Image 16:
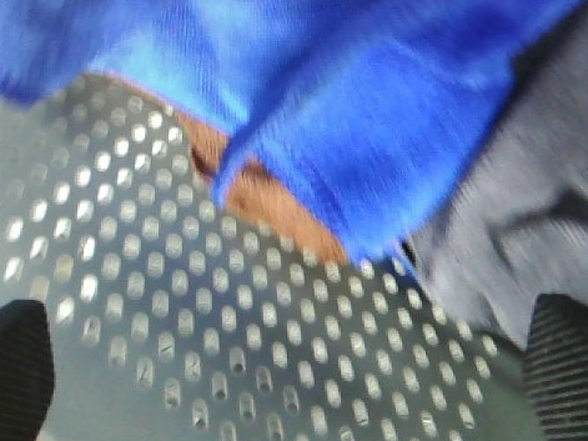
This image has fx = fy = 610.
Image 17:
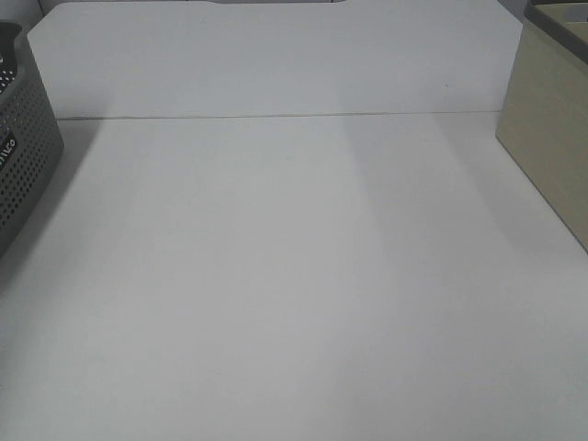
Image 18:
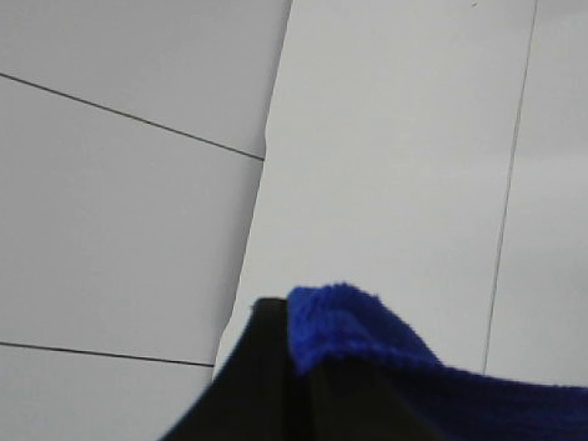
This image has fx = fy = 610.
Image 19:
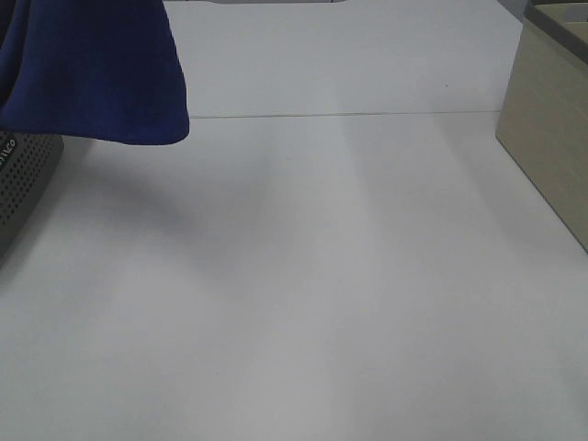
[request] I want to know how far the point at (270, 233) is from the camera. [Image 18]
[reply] 110.6 centimeters.
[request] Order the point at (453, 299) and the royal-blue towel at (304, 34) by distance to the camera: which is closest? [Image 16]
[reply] The royal-blue towel at (304, 34).
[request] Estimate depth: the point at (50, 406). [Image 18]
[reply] 102.4 centimeters.
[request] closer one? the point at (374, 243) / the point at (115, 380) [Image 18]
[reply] The point at (374, 243).
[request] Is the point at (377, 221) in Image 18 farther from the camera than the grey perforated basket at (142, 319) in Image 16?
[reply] Yes.
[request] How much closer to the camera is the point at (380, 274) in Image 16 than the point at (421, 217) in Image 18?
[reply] 57.0 centimeters.
